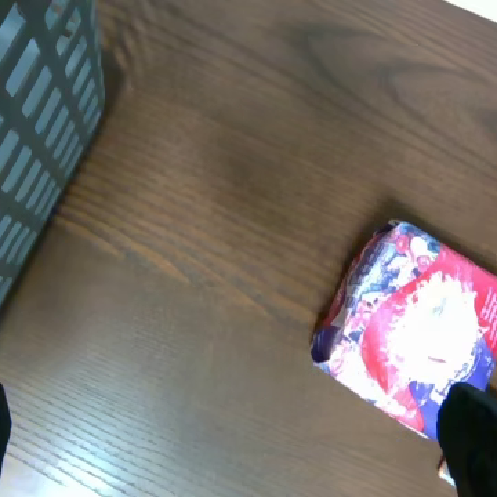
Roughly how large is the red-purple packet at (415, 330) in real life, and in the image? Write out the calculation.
Actual size ≈ 13.0 cm
Edge pixels: (372, 402), (461, 255)
Size in pixels = √((461 − 372)² + (402 − 255)²) = 172 px
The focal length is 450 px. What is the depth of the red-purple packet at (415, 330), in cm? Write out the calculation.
Distance from the camera = focal length × actual size ÷ size in pixels = 450 × 13.0 ÷ 172 = 34.0 cm
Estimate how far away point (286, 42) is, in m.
0.422
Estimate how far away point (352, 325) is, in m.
0.324
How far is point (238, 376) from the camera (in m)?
0.370
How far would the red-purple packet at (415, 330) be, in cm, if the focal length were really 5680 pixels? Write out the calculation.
Distance from the camera = focal length × actual size ÷ size in pixels = 5680 × 13.0 ÷ 172 = 429.3 cm
